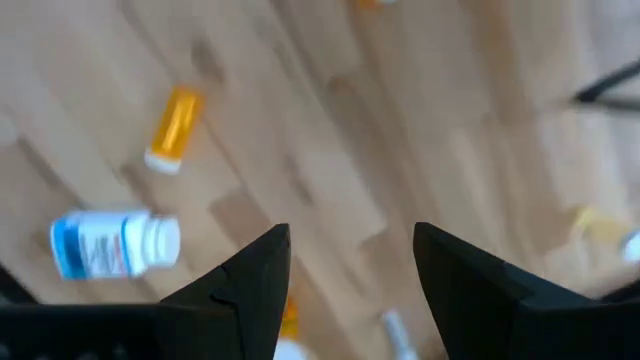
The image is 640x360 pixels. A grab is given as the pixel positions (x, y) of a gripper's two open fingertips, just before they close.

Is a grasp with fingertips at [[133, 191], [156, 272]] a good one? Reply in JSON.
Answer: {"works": true}

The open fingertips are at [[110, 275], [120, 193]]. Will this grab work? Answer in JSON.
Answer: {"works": true}

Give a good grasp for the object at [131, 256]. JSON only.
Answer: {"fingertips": [[131, 192], [151, 272]]}

